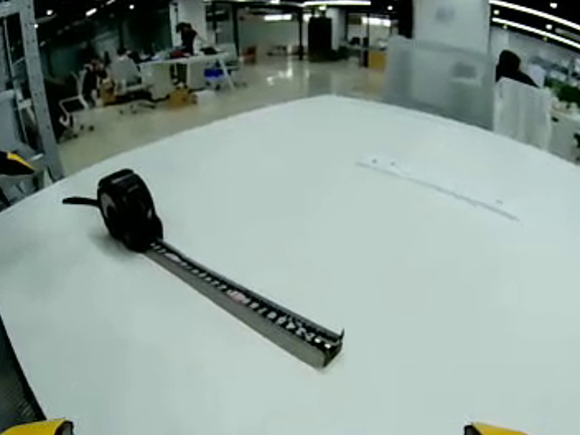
(1) Find the distance between point (299, 236) and the camera. Give it in centimetres. Reply in plain English.
Solution: Approximately 38.3 centimeters.
(2) Find the distance between point (554, 254) and the camera. Give it in centimetres. Reply in plain English.
Solution: Approximately 35.4 centimeters.
(3) Find the distance between point (271, 369) and the camera. Give it in centimetres. Reply in plain English.
Solution: Approximately 23.6 centimeters.
(4) Find the distance between point (275, 182) and the camera. Give it in centimetres. Reply in plain English.
Solution: Approximately 50.3 centimeters.
(5) Find the distance between point (381, 180) and the camera. Give it in centimetres. Reply in plain English.
Solution: Approximately 50.9 centimeters.
(6) Find the distance between point (170, 9) and the camera. Give it in centimetres. Reply in plain English.
Solution: Approximately 520.6 centimeters.
